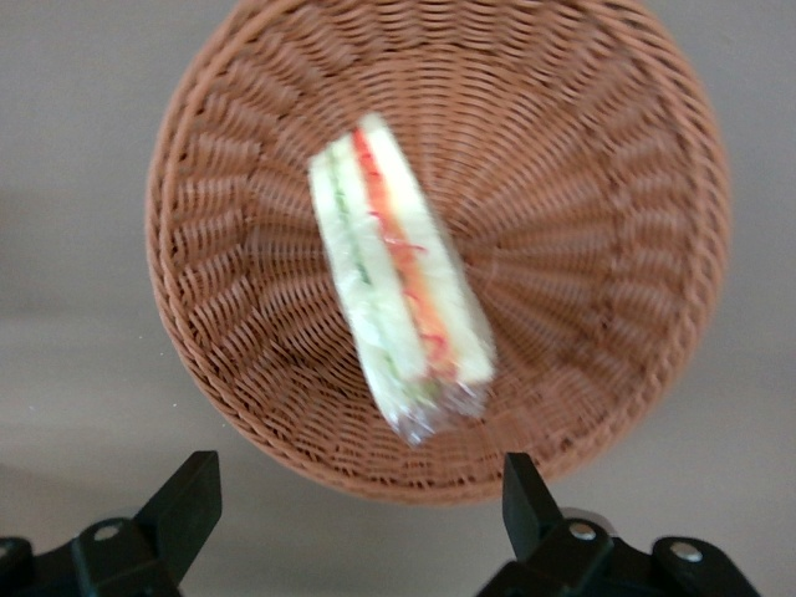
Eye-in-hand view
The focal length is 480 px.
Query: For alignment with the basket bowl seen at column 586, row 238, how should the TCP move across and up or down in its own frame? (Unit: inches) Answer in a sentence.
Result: The gripper should go 4.7 inches to the right and 2.8 inches up.
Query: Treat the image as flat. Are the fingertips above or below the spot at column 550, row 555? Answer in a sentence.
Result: The fingertips appear above the spot at column 550, row 555 in the image.
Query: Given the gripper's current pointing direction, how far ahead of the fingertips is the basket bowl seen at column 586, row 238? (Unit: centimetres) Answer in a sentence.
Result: Counting only the direction the gripper points, the basket bowl seen at column 586, row 238 is ahead of the jaw tips by 12.8 centimetres.
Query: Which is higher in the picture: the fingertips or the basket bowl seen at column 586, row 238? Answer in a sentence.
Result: The basket bowl seen at column 586, row 238 is higher in the picture.
